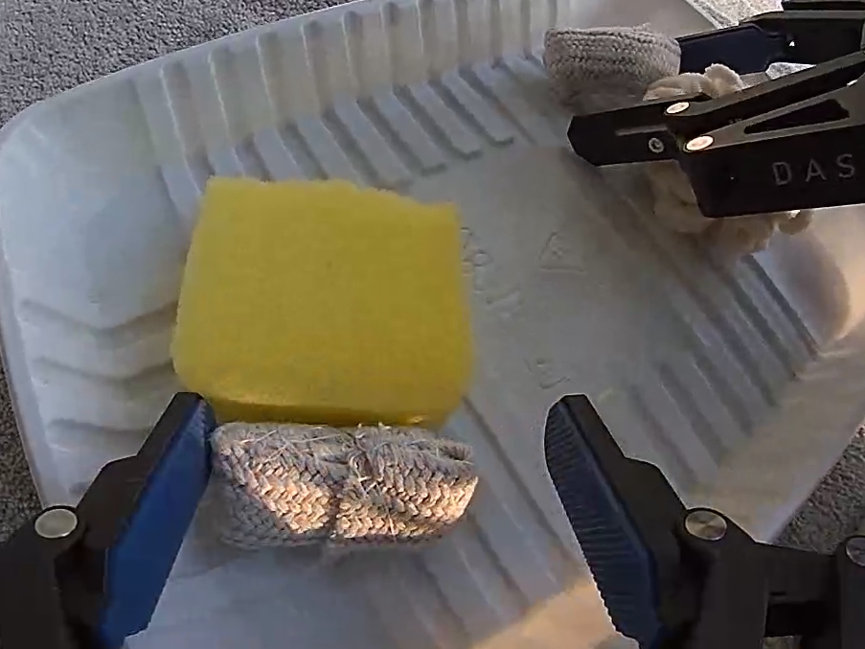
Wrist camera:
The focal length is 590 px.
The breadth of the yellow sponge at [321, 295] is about 2.5 inches.
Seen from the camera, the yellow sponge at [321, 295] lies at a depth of 5.1 inches.
